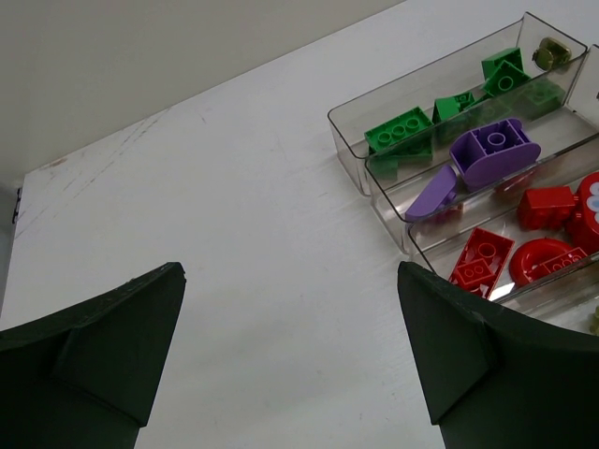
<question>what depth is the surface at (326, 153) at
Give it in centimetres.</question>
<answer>around 42.1 centimeters</answer>
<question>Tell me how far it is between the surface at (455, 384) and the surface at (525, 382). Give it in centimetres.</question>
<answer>around 3.3 centimeters</answer>
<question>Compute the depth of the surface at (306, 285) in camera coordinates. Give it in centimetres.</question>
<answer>around 34.3 centimeters</answer>
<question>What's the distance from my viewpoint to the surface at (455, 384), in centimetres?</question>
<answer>around 9.5 centimeters</answer>
